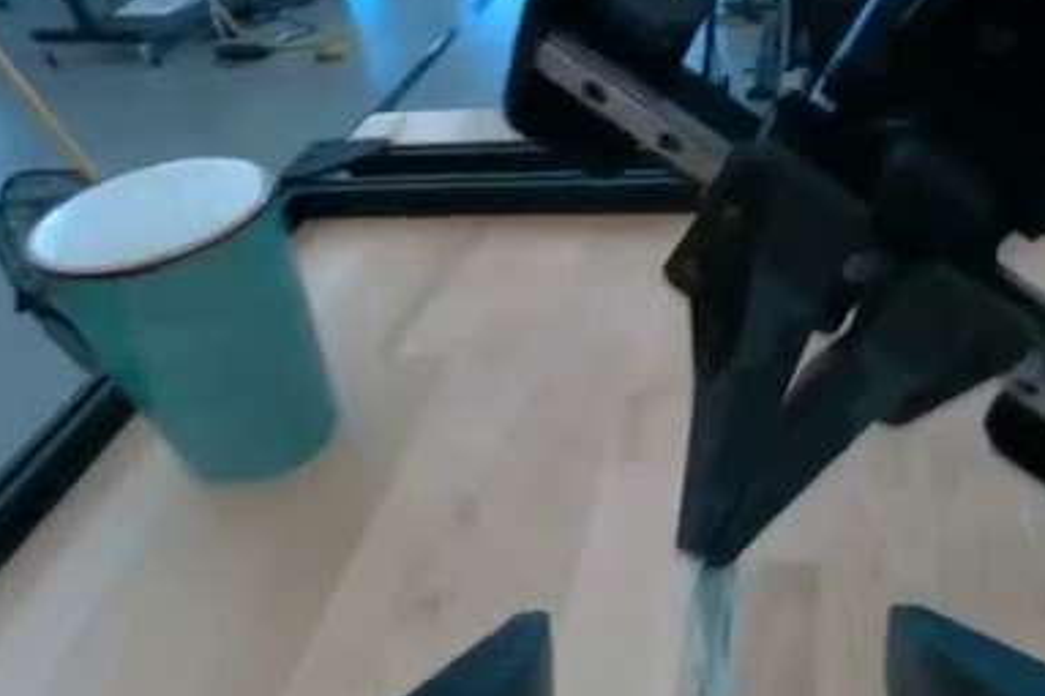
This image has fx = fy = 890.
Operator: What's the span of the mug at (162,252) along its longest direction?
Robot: 131 millimeters.
